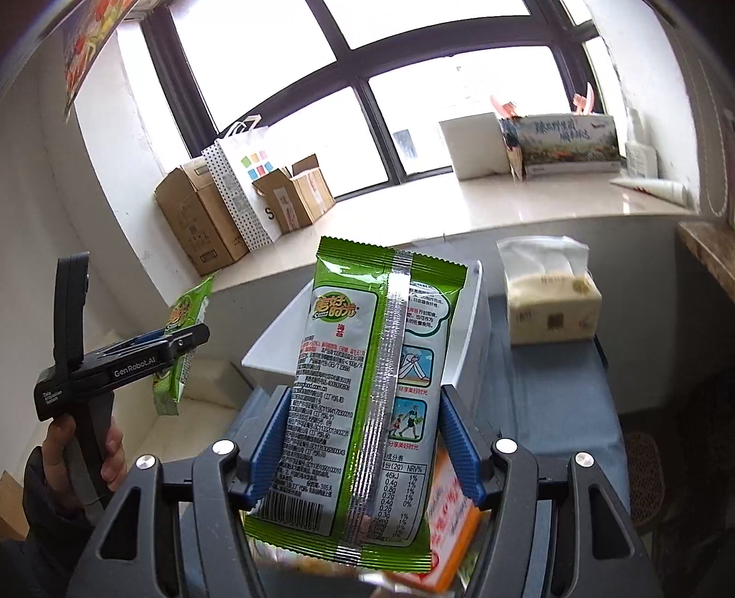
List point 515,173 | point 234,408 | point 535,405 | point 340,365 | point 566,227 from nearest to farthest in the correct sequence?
point 340,365 → point 535,405 → point 566,227 → point 515,173 → point 234,408

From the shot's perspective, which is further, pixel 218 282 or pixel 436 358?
pixel 218 282

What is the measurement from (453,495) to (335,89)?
1100 millimetres

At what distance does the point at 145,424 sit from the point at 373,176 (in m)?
1.457

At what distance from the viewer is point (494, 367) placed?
13.83 inches

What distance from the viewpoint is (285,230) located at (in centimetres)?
89.3

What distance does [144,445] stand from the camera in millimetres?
872

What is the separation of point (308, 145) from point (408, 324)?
3.505ft

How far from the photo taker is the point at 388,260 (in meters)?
0.140

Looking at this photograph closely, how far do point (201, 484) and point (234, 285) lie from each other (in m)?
0.677

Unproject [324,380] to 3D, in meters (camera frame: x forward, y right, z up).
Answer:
(0.109, -0.015, -0.025)

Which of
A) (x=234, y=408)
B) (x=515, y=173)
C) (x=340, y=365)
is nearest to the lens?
(x=340, y=365)

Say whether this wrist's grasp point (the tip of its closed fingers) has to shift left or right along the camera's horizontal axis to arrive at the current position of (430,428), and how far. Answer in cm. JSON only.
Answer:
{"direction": "right", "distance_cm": 2.5}

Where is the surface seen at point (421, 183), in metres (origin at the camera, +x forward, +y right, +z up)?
(0.806, 0.188, 0.425)

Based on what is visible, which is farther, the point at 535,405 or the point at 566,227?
the point at 566,227

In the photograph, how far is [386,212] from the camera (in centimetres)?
65.6

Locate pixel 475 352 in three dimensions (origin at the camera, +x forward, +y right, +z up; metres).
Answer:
(0.284, 0.121, -0.037)

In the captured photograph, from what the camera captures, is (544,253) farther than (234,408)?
No

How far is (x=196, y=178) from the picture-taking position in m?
0.711

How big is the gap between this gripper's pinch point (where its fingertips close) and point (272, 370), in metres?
0.226

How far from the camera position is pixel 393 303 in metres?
0.127

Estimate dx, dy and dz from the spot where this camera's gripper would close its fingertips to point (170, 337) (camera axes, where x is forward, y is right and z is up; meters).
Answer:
(0.059, -0.155, 0.021)

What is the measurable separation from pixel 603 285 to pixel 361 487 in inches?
20.77

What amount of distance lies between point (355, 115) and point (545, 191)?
2.318 ft

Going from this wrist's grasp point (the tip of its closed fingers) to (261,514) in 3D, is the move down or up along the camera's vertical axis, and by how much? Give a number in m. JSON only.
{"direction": "down", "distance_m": 0.040}

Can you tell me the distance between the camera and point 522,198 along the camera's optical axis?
45.1cm

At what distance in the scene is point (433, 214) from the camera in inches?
20.88
